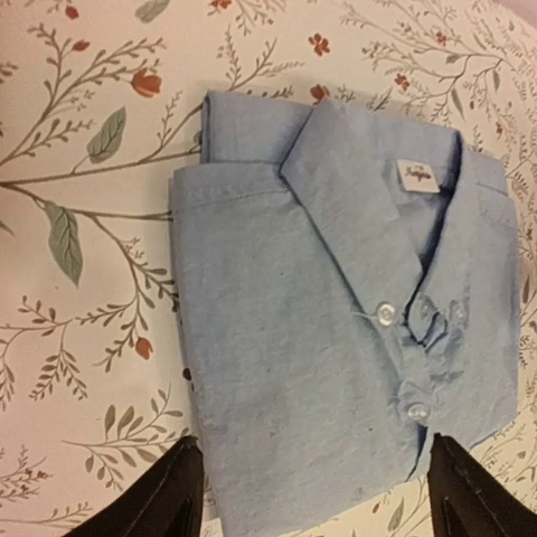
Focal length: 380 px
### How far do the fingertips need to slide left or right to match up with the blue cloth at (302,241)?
0.7 cm left.

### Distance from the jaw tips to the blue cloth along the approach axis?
Approx. 10.7 cm.

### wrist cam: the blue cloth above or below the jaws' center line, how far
1.8 cm up.

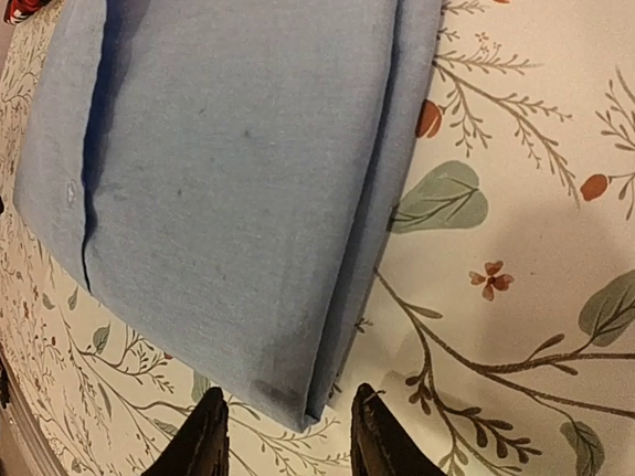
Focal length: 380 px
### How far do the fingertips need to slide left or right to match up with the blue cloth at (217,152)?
2.4 cm left.

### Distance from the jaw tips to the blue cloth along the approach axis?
Approx. 5.9 cm.

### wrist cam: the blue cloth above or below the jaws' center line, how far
5.1 cm up.

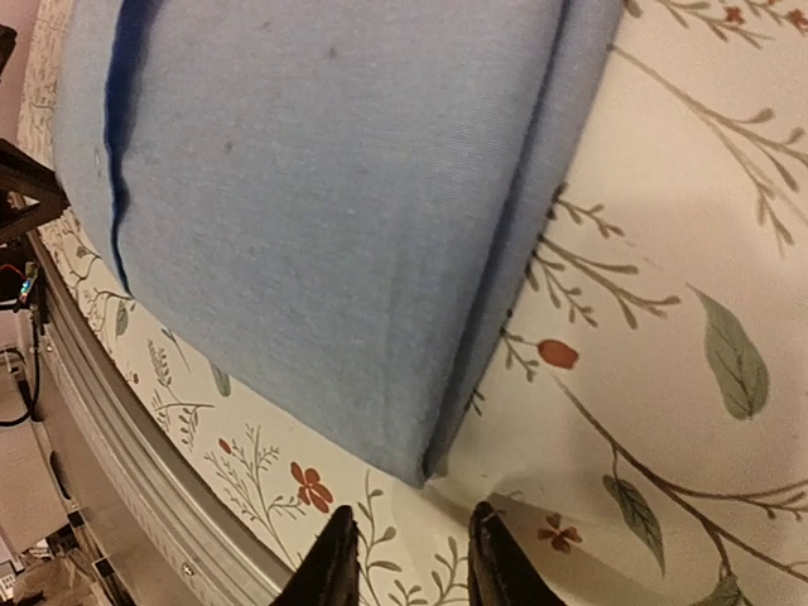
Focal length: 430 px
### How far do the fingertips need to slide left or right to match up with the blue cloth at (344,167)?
1.3 cm left.

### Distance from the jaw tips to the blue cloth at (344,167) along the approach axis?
Approx. 2.1 cm.

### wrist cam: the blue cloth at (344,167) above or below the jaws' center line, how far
7.6 cm up.

